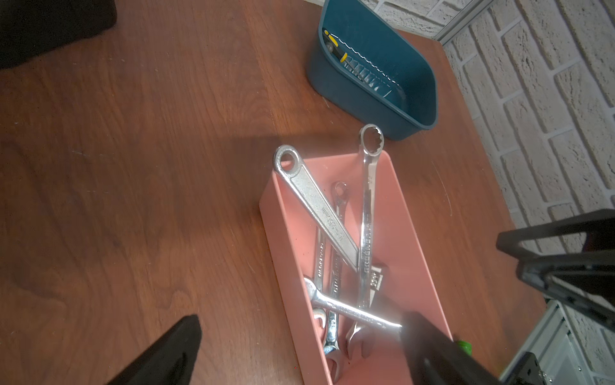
Gripper-to-larger wrench seen at column 298, row 177 alignment offset, please. A rough figure will do. Reply in plain English. Answer: 1 centimeter to the left and 1 centimeter up, then it's aligned.
if the hand moves 5 centimeters straight ahead, does it still fall short of the larger wrench seen at column 298, row 177
Yes or no? Answer: Yes
